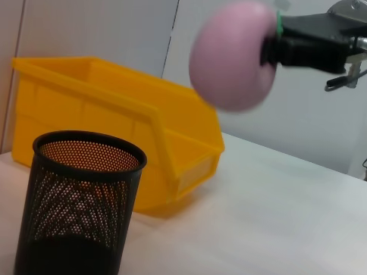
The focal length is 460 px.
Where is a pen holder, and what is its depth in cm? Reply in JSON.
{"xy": [78, 207], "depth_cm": 32.7}
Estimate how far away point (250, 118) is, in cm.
89.6
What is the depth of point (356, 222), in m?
0.62
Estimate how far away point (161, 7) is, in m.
0.85
